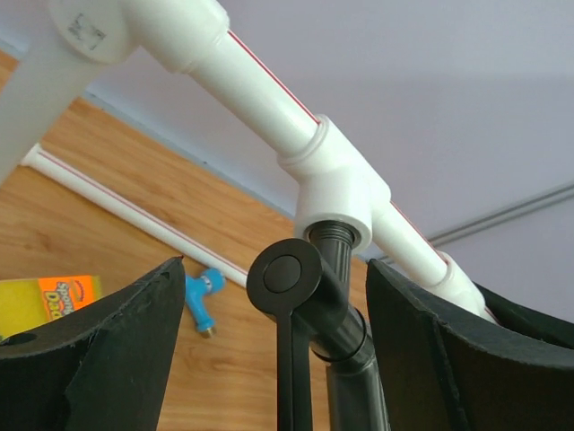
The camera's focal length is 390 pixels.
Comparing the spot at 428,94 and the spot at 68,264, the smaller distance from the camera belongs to the spot at 68,264.
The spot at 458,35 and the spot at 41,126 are 58.1cm apart.
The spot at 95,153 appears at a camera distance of 55.4cm.
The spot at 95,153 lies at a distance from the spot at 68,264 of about 17.7cm.
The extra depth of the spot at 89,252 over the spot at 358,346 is 32.0cm.
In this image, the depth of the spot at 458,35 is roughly 57.2cm.
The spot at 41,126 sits 18.2cm from the camera.
